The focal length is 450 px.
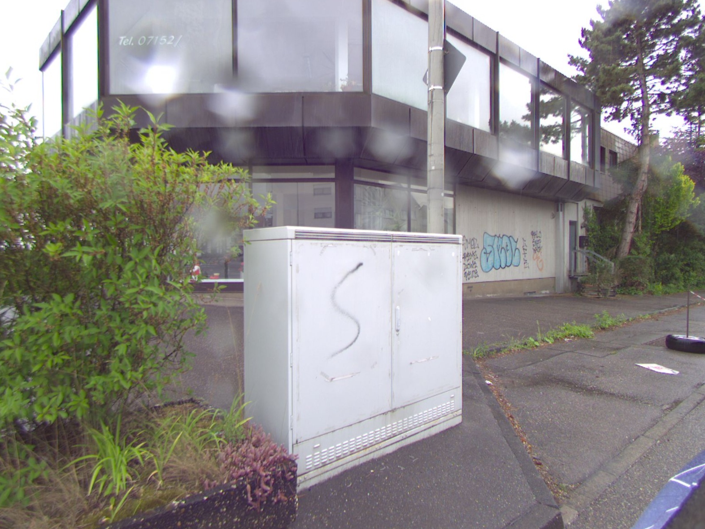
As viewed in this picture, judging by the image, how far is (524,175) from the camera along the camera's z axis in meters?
14.0

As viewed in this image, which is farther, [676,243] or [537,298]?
[676,243]

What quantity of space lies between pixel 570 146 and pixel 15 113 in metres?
17.1

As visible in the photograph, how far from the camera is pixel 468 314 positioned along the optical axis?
33.2ft

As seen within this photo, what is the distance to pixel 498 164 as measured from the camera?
12.8 meters

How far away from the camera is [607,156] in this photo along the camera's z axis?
21.4 meters

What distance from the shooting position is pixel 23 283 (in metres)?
1.92

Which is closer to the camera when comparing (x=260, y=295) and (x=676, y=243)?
(x=260, y=295)

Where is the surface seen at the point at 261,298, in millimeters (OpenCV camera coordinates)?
(-564, 200, 2735)

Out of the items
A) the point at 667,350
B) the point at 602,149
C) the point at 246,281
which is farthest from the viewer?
the point at 602,149

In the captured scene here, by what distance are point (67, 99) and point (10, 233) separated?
639 mm

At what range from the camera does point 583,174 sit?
16525mm

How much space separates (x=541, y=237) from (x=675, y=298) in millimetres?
5040

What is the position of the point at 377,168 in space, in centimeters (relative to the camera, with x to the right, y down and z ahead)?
(62, -230, 1111)

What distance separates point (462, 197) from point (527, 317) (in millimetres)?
4872

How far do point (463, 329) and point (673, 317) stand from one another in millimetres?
7406

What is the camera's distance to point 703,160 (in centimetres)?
2494

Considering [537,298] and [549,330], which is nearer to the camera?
[549,330]

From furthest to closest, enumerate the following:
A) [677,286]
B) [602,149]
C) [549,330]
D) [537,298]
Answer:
1. [677,286]
2. [602,149]
3. [537,298]
4. [549,330]

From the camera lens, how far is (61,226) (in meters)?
1.77

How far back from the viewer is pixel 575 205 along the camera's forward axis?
1916 centimetres

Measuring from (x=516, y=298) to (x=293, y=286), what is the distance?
12.8 meters

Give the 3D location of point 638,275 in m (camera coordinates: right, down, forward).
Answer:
(11.30, 0.42, 18.34)
